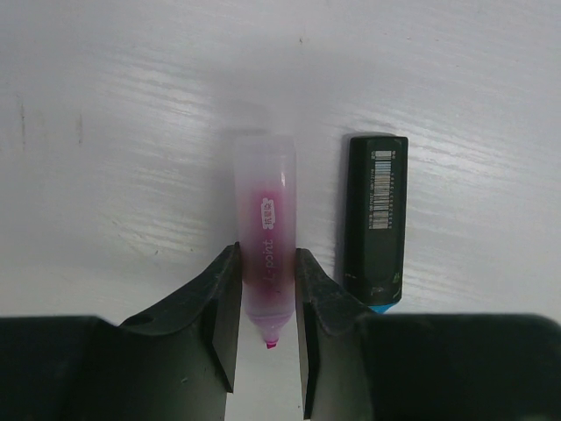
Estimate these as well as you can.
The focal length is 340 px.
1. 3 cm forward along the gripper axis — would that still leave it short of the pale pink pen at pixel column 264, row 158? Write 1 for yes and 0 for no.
0
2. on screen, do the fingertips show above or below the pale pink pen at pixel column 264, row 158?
below
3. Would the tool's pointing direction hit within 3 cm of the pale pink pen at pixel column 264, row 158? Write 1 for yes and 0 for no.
0
